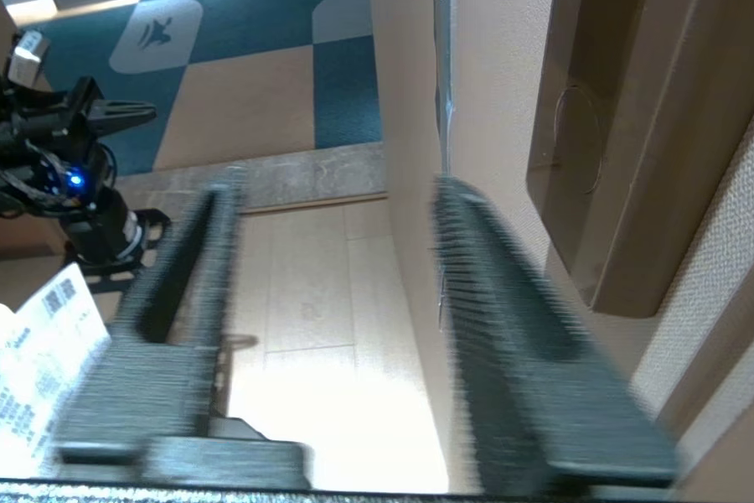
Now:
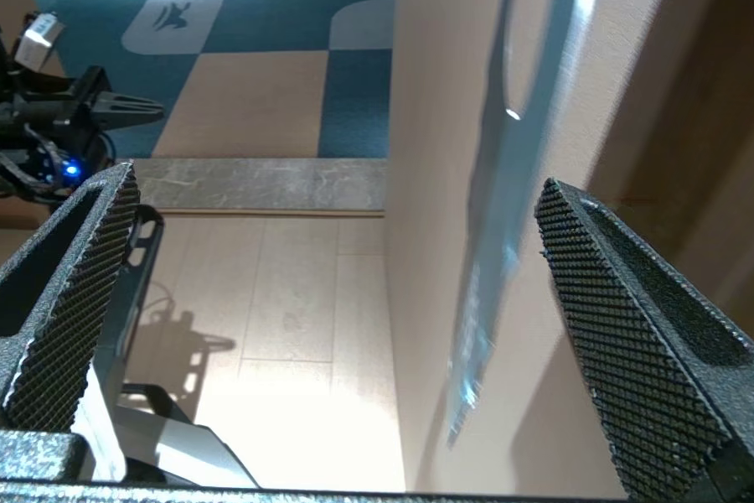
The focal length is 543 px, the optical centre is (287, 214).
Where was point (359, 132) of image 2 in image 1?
[353, 118]
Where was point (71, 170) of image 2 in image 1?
[75, 180]
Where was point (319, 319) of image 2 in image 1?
[337, 305]
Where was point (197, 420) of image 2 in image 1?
[229, 413]
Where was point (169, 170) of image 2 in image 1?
[172, 181]
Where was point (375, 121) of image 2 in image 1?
[367, 107]
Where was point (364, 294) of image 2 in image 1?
[377, 275]
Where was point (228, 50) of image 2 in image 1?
[214, 58]
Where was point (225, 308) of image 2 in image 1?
[244, 306]
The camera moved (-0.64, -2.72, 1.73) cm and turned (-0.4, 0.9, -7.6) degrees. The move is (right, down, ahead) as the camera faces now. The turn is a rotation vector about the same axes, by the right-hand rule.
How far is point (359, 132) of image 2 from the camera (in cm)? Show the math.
In image 1: (353, 118)
Lens distortion: small
Without the rotation = (353, 118) rotated by (0.4, -0.9, 7.6) degrees = (357, 123)
Shift in y = 123 - 132 = -9 px, too small to triangulate
Depth: about 172.4 cm
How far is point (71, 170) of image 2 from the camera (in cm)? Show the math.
In image 1: (75, 180)
Lens distortion: small
Without the rotation = (75, 180) rotated by (0.4, -0.9, 7.6) degrees = (72, 147)
Shift in y = 147 - 170 = -23 px
Pixels from centre = 147 - 214 = -67 px
Depth = (focal length * move down - pixels from centre * move ahead) / shift = (543 * (-2.72) - (-67) * 1.73) / (-23) = (-1476.96 - (-115.91)) / (-23) = -1361.05 / (-23) = 59.2 cm
